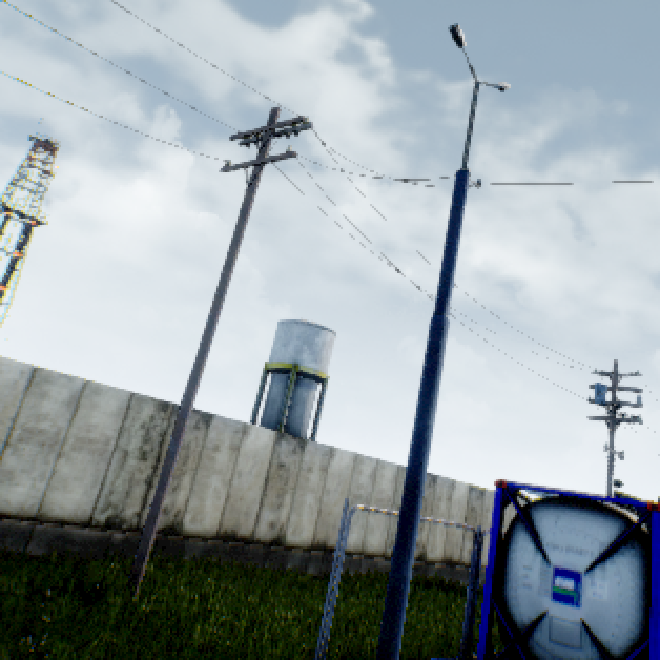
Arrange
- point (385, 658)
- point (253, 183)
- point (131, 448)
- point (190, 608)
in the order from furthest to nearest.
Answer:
point (131, 448) > point (253, 183) > point (190, 608) > point (385, 658)

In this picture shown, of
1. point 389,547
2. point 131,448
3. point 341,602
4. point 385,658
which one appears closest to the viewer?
point 385,658

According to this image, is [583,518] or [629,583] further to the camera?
[583,518]

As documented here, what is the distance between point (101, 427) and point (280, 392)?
29.9 metres

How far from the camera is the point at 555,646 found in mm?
11391

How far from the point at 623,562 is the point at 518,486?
6.79 feet

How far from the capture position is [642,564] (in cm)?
1090

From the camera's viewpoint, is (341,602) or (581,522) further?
(341,602)

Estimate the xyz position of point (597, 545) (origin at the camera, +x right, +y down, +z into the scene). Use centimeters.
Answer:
(440, 339, 1132)

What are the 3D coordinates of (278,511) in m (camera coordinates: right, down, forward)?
(-1.30, 4.97, 20.90)

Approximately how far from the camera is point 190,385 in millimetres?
13306

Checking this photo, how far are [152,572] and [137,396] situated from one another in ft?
13.1

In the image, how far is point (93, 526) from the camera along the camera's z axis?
16863mm

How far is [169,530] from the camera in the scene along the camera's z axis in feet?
60.0

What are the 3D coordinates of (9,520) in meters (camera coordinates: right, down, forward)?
(-6.36, 3.64, 15.51)

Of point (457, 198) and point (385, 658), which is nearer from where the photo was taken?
point (385, 658)

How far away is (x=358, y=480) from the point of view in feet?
76.9

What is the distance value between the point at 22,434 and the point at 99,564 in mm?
3317

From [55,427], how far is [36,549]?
2.41 m

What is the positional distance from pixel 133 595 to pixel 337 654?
3.55m

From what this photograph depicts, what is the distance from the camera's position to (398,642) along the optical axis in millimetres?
9862

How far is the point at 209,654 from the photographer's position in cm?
1039

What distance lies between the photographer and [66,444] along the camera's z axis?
16.3m
